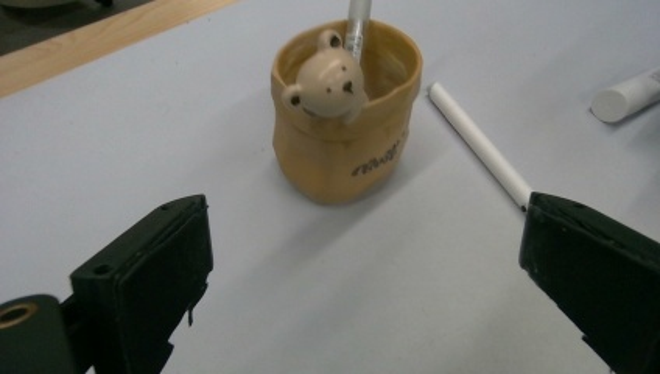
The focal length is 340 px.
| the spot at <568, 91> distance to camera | 27.0cm |
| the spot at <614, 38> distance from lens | 30.7cm |
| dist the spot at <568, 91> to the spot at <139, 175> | 33.2cm |
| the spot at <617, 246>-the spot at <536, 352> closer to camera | The spot at <617, 246> |
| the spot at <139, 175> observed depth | 22.7cm |
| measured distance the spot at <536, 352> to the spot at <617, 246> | 13.5cm |
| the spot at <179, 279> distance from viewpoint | 7.5cm |
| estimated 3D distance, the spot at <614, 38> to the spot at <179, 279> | 40.5cm |
